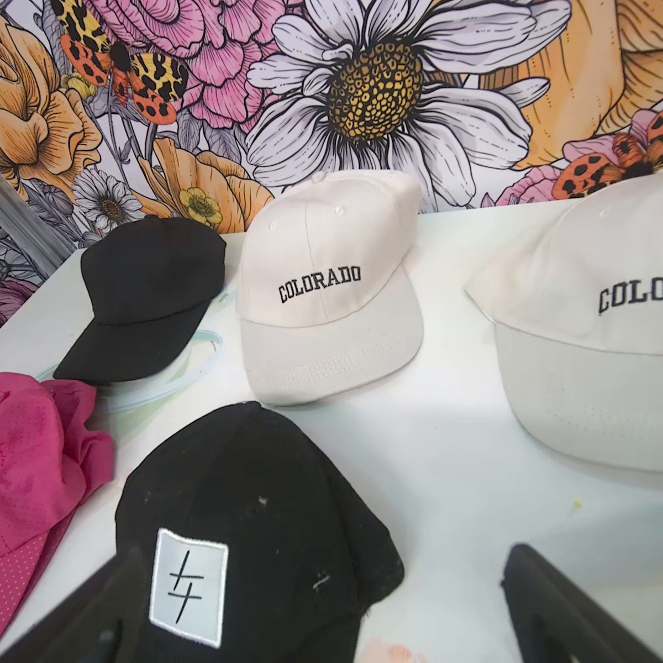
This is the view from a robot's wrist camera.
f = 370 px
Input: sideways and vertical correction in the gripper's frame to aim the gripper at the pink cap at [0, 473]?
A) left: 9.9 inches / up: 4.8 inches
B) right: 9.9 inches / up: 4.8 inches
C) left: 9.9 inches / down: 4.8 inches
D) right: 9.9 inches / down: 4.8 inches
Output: C
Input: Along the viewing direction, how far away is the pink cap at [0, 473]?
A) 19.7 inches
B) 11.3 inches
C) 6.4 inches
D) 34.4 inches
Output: B
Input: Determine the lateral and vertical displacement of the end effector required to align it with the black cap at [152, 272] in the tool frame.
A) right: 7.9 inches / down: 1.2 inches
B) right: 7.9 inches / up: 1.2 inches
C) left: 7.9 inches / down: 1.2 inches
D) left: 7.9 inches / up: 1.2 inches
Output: C
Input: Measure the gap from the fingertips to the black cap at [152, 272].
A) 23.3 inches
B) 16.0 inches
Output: B
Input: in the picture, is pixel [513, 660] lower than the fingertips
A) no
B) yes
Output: B
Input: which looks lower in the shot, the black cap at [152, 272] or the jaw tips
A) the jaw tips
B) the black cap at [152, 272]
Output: A
